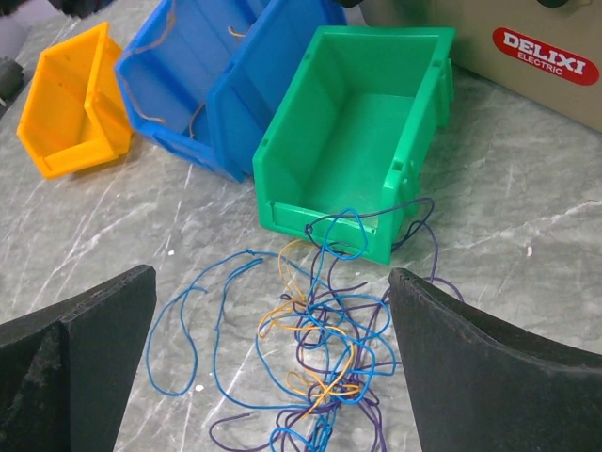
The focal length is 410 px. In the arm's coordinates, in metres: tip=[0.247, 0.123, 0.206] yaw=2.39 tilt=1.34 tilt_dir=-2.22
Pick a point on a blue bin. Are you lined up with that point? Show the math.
Blue bin: at (191, 87)
Going straight down, the gripper lands at: (382, 352)
Gap right in the picture ≈ -0.185 m
Gap up in the picture ≈ 0.305 m
Picture right, in the arm's axes = (cos(yaw), sin(yaw)) = (cos(2.39), sin(2.39)) = (-0.731, 0.683)
Picture up, in the arm's axes = (-sin(yaw), cos(yaw)) = (-0.683, -0.731)
Move = gap right × picture right + gap up × picture up = -0.185 × (-0.731, 0.683) + 0.305 × (-0.683, -0.731) = (-0.073, -0.349) m
New position = tip + move = (0.247, 0.123) + (-0.073, -0.349) = (0.174, -0.226) m
Length of the move = √((-0.073)² + (-0.349)²) = 0.357 m
Lined up (within 0.02 m)? 0.357 ≥ 0.02, so no
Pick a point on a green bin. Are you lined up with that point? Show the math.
Green bin: at (362, 112)
Going straight down, the gripper lands at: (382, 352)
Gap right in the picture ≈ 0.005 m, ignoring height (the point only appears left of the landing spot because of the viewpoint)
Gap up in the picture ≈ 0.226 m
Picture right, in the arm's axes = (cos(yaw), sin(yaw)) = (cos(2.39), sin(2.39)) = (-0.731, 0.683)
Picture up, in the arm's axes = (-sin(yaw), cos(yaw)) = (-0.683, -0.731)
Move = gap right × picture right + gap up × picture up = 0.005 × (-0.731, 0.683) + 0.226 × (-0.683, -0.731) = (-0.158, -0.162) m
New position = tip + move = (0.247, 0.123) + (-0.158, -0.162) = (0.089, -0.039) m
Length of the move = √((-0.158)² + (-0.162)²) = 0.226 m
Lined up (within 0.02 m)? 0.226 ≥ 0.02, so no
